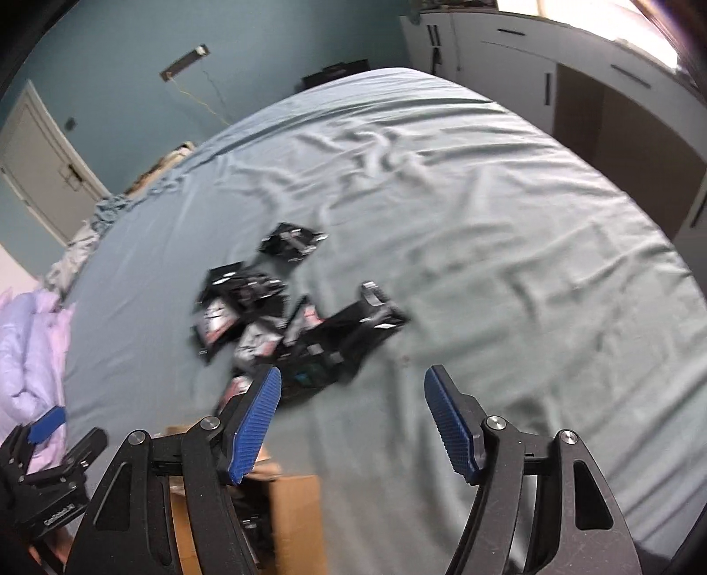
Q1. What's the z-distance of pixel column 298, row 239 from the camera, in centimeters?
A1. 32.0 cm

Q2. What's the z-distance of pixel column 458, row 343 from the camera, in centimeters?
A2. 22.3 cm

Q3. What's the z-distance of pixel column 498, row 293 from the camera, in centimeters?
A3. 23.0 cm

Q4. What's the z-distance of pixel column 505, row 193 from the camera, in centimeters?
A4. 28.5 cm

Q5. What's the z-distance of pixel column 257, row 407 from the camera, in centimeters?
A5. 9.0 cm

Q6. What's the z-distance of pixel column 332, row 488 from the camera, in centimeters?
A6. 19.3 cm

